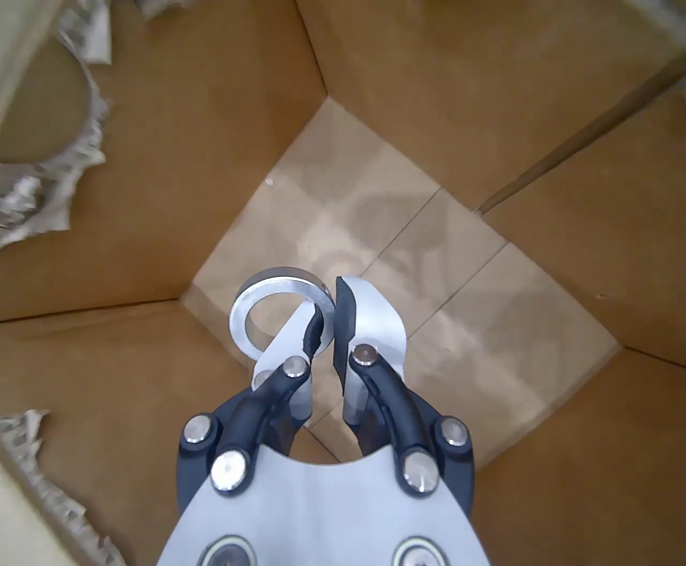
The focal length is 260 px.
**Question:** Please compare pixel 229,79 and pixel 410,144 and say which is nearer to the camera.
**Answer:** Pixel 229,79.

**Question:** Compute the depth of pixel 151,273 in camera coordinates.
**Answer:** Roughly 19.1 cm.

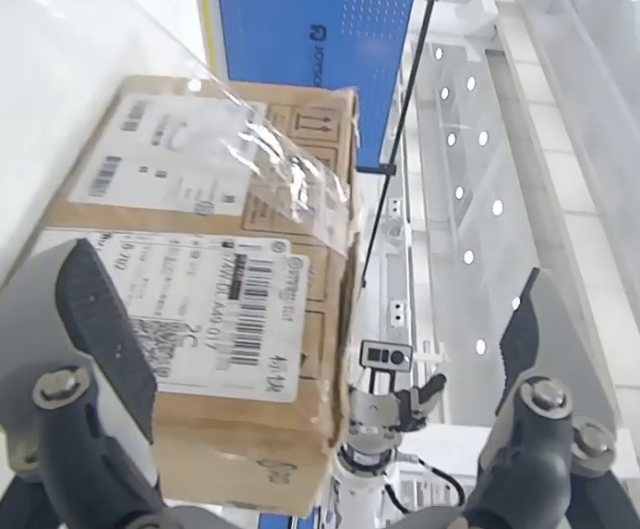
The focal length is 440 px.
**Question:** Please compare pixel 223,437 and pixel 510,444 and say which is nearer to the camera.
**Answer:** Pixel 510,444.

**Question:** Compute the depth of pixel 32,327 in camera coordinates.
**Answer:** Roughly 8.2 cm.

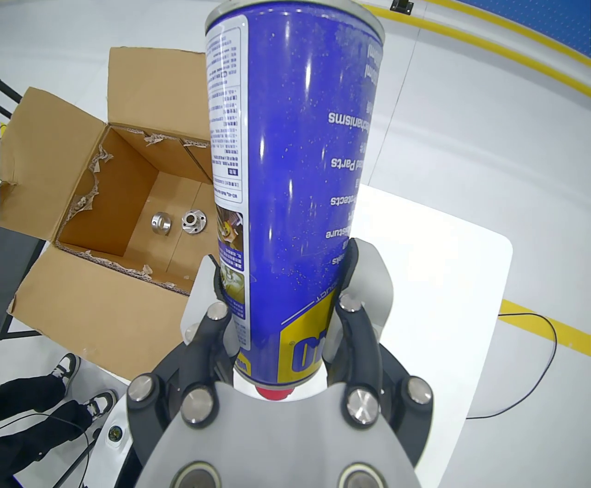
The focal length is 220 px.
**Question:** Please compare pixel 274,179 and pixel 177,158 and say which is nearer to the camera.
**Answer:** Pixel 274,179.

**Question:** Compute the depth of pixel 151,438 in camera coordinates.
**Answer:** Roughly 5.7 cm.

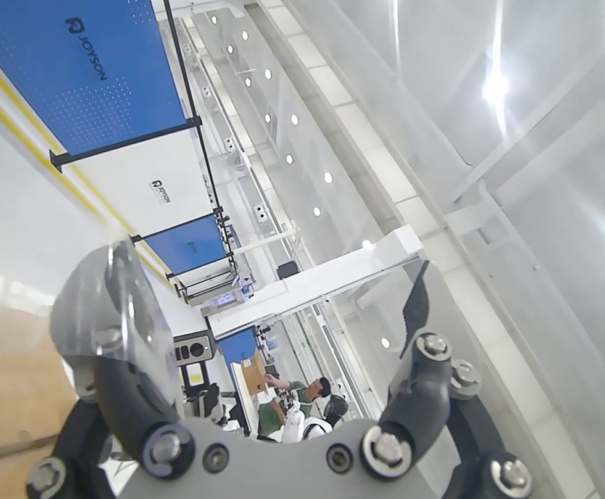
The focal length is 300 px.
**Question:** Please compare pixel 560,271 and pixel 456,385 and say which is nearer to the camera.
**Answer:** Pixel 456,385.

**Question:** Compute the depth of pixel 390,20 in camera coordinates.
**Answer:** Roughly 477.3 cm.

